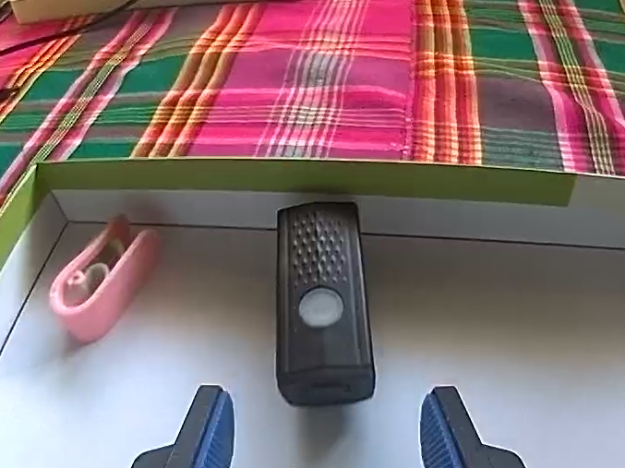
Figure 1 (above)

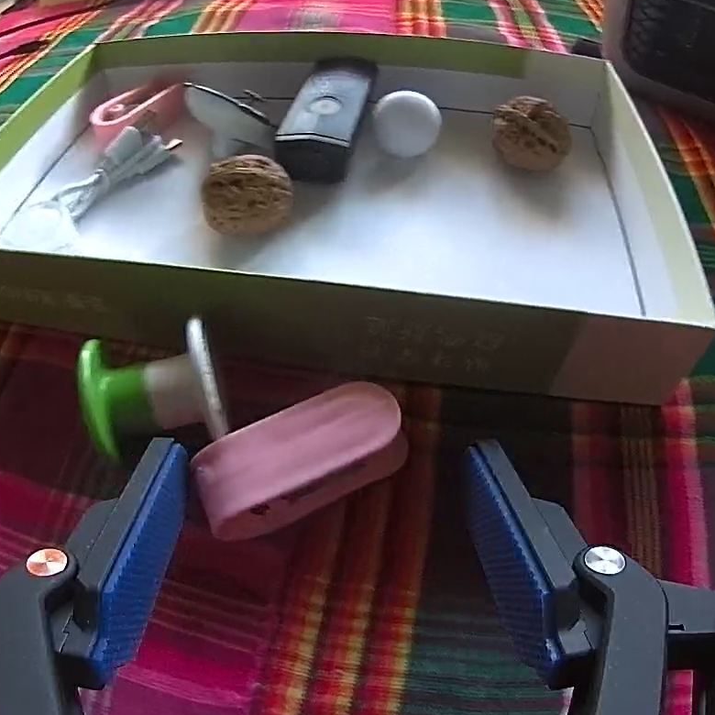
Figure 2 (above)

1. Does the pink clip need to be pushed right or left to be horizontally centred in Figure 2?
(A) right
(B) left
A
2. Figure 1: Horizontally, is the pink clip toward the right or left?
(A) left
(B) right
A
